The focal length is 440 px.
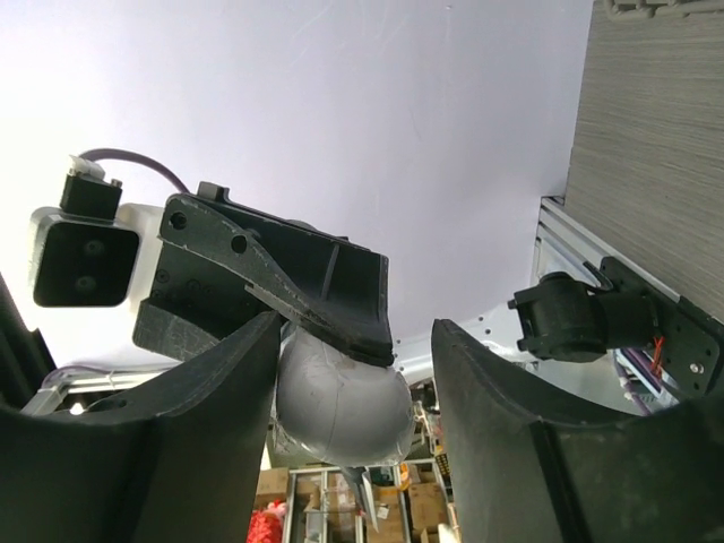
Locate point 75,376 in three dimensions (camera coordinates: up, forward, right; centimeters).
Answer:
(-19.5, 81.1, -53.4)

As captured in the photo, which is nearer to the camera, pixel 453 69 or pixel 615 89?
pixel 615 89

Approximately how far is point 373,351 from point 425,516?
148.98 inches

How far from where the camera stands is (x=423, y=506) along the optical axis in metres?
3.45

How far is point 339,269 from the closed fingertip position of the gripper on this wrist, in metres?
0.06

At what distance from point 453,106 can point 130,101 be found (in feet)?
1.56

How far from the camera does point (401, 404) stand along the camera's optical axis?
121 millimetres

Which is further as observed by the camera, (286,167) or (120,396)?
(286,167)

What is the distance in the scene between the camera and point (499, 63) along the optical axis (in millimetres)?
649

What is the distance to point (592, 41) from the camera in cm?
56.5

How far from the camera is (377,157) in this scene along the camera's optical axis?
0.70m

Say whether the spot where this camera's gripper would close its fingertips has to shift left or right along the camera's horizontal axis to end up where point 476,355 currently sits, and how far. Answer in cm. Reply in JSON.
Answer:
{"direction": "right", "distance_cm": 2.9}

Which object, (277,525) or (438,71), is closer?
(438,71)

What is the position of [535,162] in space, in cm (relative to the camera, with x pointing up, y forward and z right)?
(17.7, 71.9, 28.0)

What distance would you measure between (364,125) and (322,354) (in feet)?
1.97

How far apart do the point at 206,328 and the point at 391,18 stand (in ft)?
1.90

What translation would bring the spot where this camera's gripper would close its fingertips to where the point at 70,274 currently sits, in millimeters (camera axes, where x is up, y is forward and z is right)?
(16, 51, -131)

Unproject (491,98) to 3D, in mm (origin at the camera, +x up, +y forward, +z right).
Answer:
(262, 671, 195)

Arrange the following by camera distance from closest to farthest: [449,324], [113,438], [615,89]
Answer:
[113,438] → [449,324] → [615,89]

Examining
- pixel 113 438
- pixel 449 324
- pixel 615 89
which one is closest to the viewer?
pixel 113 438

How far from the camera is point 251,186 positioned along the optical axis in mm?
708

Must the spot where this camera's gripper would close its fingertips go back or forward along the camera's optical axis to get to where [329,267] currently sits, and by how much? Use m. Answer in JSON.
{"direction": "forward", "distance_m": 0.046}

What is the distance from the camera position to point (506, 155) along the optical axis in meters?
0.71

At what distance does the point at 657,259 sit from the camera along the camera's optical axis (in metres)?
0.47

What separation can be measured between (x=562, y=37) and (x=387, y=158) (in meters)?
0.31

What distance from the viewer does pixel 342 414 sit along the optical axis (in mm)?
116

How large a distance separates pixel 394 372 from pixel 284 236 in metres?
0.09
